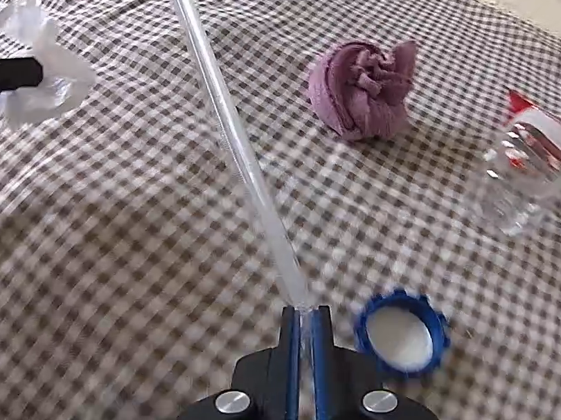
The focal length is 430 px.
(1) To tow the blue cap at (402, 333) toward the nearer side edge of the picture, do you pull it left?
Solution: no
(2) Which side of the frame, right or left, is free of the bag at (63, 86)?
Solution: right
